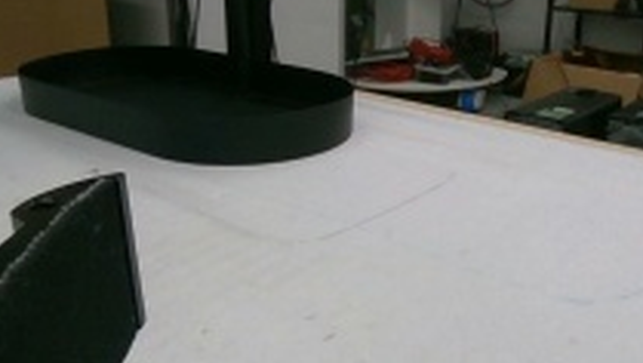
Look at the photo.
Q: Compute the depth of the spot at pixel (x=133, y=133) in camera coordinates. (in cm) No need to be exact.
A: 43 centimeters or so.
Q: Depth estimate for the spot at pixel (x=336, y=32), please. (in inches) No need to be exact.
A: That's 101 inches.
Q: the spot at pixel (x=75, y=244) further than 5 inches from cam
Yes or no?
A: no
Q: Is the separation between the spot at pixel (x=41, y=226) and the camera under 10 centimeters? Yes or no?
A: yes
